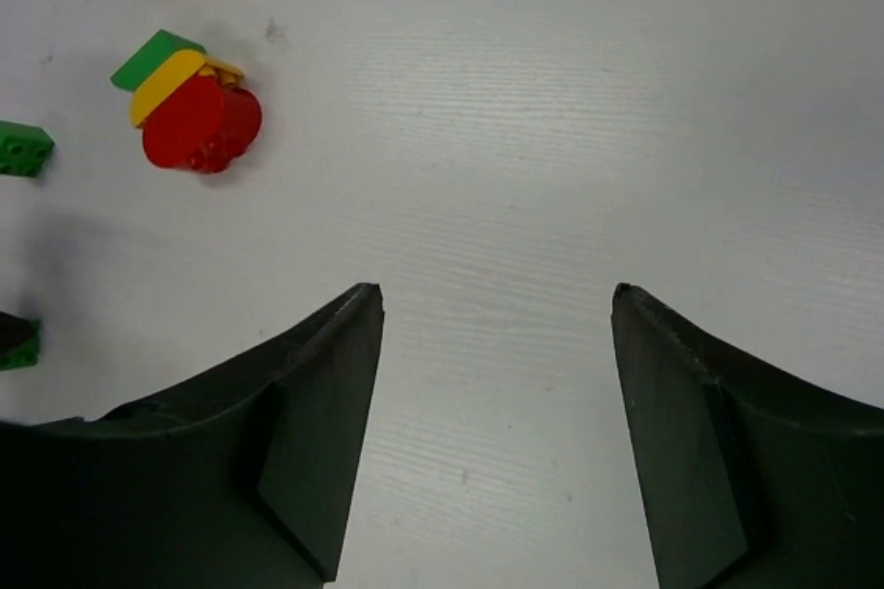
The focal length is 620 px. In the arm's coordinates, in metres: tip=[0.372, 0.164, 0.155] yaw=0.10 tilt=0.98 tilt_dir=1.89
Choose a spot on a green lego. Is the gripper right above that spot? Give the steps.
Green lego: pixel (25, 144)
Spot straight below the gripper: (601, 282)
Gap right in the image: about -0.375 m
Gap up in the image: about 0.092 m
Image right, in the arm's axes = (cos(yaw), sin(yaw)) = (cos(0.10), sin(0.10)) = (0.995, 0.100)
Image up, in the arm's axes = (-sin(yaw), cos(yaw)) = (-0.100, 0.995)
Move = gap right * image right + gap up * image up = -0.375 * (0.995, 0.100) + 0.092 * (-0.100, 0.995) = (-0.382, 0.054) m
New position = tip + move = (0.372, 0.164) + (-0.382, 0.054) = (-0.010, 0.218) m
Distance to move = sqrt((-0.382)^2 + 0.054^2) = 0.386 m
Lined up (within 0.02 m)? 0.386 >= 0.02, so no
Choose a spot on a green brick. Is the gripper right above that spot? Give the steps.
Green brick: pixel (164, 42)
Spot straight below the gripper: (601, 282)
Gap right in the image: about -0.241 m
Gap up in the image: about 0.138 m
Image right, in the arm's axes = (cos(yaw), sin(yaw)) = (cos(0.10), sin(0.10)) = (0.995, 0.100)
Image up, in the arm's axes = (-sin(yaw), cos(yaw)) = (-0.100, 0.995)
Move = gap right * image right + gap up * image up = -0.241 * (0.995, 0.100) + 0.138 * (-0.100, 0.995) = (-0.254, 0.113) m
New position = tip + move = (0.372, 0.164) + (-0.254, 0.113) = (0.118, 0.277) m
Distance to move = sqrt((-0.254)^2 + 0.113^2) = 0.278 m
Lined up (within 0.02 m)? 0.278 >= 0.02, so no
